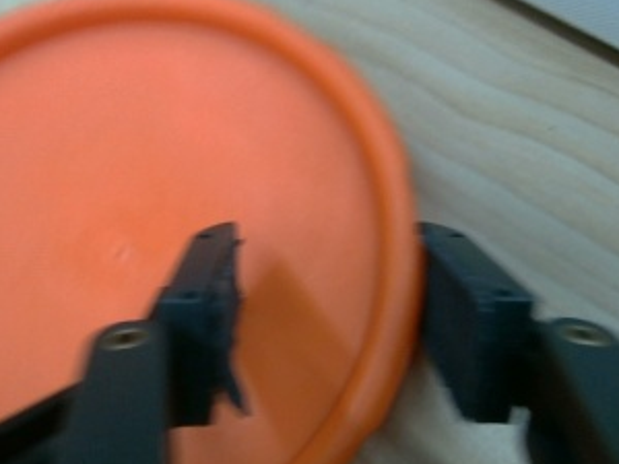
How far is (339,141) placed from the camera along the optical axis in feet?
0.36

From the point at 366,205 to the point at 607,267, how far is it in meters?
0.06

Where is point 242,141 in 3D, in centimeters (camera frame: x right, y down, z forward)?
(-1.8, -2.4, 11.6)

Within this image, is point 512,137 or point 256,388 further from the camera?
point 512,137

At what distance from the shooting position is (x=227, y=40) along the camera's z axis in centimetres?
13.3

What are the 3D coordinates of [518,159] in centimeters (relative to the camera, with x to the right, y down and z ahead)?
(5.7, -2.0, 12.6)

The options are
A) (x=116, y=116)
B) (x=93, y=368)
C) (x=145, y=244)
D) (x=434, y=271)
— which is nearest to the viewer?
(x=93, y=368)

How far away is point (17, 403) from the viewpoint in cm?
9.1

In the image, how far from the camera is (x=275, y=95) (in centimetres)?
12.1

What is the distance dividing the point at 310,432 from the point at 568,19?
0.14 meters

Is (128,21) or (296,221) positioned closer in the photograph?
(296,221)

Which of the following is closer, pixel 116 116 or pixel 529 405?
pixel 529 405

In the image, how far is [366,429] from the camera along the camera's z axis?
0.264 feet

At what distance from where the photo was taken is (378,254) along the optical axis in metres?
0.10

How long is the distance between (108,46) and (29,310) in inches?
3.48

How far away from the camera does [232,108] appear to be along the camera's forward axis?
12.2 cm

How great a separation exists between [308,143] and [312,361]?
53 mm

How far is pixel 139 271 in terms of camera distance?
0.10 meters

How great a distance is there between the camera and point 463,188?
0.405 ft

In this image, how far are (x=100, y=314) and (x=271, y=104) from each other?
0.07 meters

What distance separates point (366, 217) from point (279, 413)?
0.04m

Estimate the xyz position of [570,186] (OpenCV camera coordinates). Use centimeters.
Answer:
(6.9, -1.2, 12.1)

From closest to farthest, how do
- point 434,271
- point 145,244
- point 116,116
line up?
point 434,271, point 145,244, point 116,116
